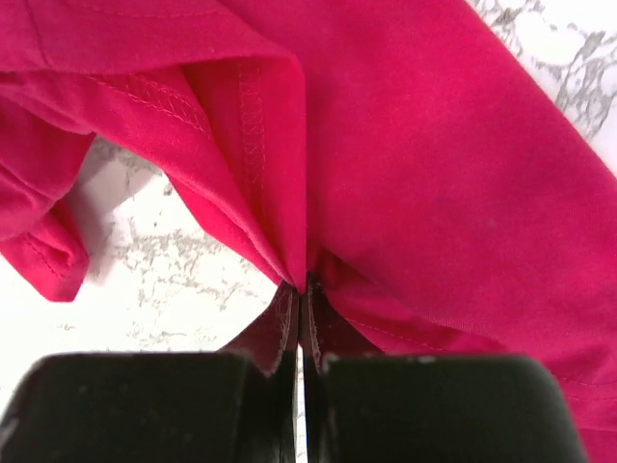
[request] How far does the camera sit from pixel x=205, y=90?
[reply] Depth: 13 centimetres.
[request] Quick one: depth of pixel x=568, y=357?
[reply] Its depth is about 15 centimetres.
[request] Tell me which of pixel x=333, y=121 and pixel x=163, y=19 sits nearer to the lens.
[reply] Pixel x=163, y=19, by the look of it.
